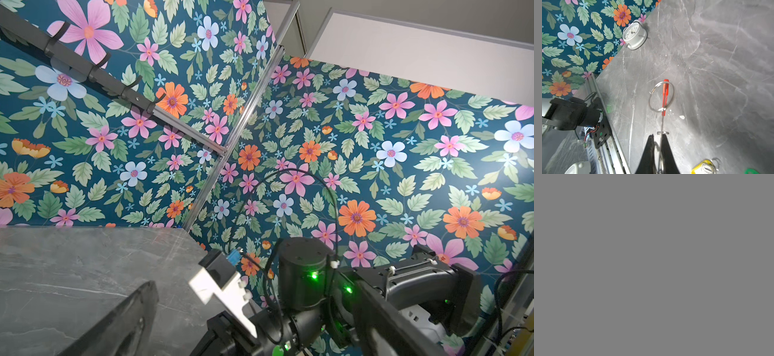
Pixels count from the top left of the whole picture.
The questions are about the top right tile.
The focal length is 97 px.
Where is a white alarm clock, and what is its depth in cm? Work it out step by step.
Pixel: (635, 35)
Endpoints: (625, 43), (643, 28)
Apparent size = √((643 - 625)² + (43 - 28)²) = 23 px
Real size ≈ 10.3 cm
Distance = focal length · real size / apparent size = 97 · 10.3 / 23 = 43.4 cm
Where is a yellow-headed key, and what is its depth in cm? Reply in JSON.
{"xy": [703, 166], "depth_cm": 19.3}
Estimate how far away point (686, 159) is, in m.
0.21
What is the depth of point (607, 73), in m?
0.51
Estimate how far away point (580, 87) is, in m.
0.58
